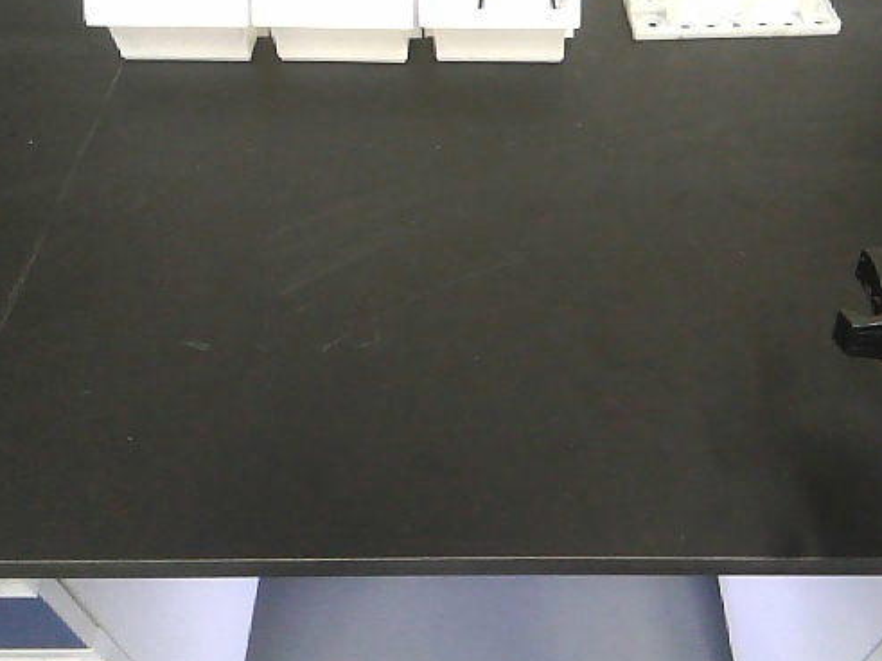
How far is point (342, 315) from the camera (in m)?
0.687
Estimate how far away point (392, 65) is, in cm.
89.5
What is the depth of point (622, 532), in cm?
56.4
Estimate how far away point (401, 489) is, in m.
0.586
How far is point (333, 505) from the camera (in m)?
0.579
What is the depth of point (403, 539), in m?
0.562
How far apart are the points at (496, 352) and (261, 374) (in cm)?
17.3
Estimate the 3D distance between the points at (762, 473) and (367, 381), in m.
0.284
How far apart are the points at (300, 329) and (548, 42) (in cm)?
40.6
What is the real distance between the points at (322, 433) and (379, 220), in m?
0.217
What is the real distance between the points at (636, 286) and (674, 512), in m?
0.198
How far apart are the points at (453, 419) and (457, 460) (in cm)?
3.4
